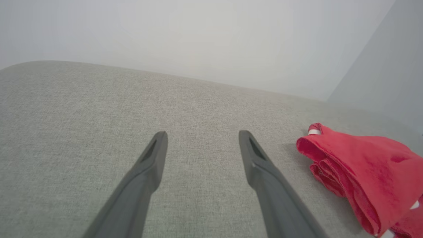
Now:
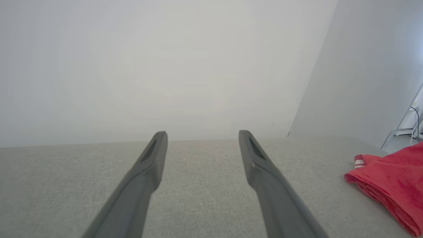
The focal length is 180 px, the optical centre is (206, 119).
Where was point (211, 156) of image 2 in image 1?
[256, 97]
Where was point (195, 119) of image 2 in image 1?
[238, 71]
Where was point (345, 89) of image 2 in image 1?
[397, 69]
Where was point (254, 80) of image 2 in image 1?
[304, 41]
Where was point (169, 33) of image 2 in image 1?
out of view
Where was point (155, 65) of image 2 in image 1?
[213, 8]
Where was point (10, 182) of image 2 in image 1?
[100, 83]
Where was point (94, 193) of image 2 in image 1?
[166, 101]
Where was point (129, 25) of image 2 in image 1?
out of view
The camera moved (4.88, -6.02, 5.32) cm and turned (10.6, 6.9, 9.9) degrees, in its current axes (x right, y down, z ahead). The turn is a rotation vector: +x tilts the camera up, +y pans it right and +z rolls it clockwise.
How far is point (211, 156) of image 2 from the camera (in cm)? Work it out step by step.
In image 1: (256, 97)
Lens distortion: small
With the camera's turn undone = (256, 97) rotated by (-10.6, -6.9, -9.9) degrees = (231, 124)
Disparity in y = 124 - 156 = -32 px
Pixels from centre = 124 - 119 = 5 px
Depth = (focal length × move down - pixels from centre × move ahead) / disparity = (180 × (-6.02) - 5 × 5.32) / (-32) = (-1083.6 - 26.6) / (-32) = -1110.2 / (-32) = 34.7 cm
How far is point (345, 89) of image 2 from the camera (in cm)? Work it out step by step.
In image 1: (397, 69)
Lens distortion: too large to triangulate
Depth ≈ 76.7 cm
